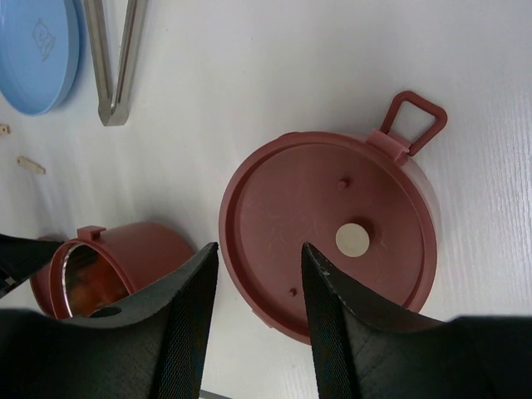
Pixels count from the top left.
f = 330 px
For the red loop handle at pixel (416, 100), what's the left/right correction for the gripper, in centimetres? Approximately 10.9 cm right.
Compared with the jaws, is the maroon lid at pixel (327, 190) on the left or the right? That's right.
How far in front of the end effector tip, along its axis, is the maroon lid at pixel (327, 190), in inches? Approximately 2.3 in.
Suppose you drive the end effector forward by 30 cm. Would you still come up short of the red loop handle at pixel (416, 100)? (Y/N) N
